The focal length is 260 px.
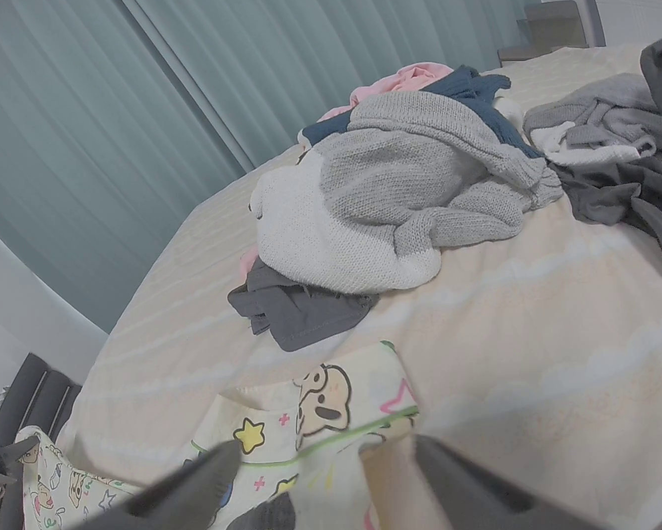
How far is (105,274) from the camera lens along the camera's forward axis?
4.364 ft

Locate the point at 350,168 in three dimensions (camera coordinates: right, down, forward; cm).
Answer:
(1.5, -7.1, 18.9)

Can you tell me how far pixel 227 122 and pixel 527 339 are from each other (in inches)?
48.27

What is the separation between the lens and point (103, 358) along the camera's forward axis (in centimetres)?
40.6

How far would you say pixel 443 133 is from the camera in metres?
0.180

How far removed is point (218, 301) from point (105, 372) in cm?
31.2

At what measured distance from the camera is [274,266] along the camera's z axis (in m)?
0.200

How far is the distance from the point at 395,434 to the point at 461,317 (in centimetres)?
7.9

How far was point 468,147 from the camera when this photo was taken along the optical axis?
0.176 meters

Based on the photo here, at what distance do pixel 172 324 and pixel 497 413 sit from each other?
0.390 m

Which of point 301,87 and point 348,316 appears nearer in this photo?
point 348,316

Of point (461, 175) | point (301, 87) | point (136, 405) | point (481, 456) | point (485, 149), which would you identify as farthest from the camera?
point (301, 87)

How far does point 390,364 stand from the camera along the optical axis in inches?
5.29

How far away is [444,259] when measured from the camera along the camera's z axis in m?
0.187

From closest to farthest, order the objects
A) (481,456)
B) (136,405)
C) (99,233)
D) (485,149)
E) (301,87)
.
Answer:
(481,456), (485,149), (136,405), (301,87), (99,233)

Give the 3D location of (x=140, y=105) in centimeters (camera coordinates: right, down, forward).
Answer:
(-81.6, -73.6, 89.4)

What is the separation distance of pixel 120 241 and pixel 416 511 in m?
1.733

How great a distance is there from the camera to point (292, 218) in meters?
0.195

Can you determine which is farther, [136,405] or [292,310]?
[136,405]

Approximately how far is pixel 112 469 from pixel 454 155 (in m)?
0.444

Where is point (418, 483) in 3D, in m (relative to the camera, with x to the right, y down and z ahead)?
(0.041, 0.096, 0.088)

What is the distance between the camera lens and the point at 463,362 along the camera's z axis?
124 mm

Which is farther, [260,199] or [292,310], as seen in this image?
[260,199]
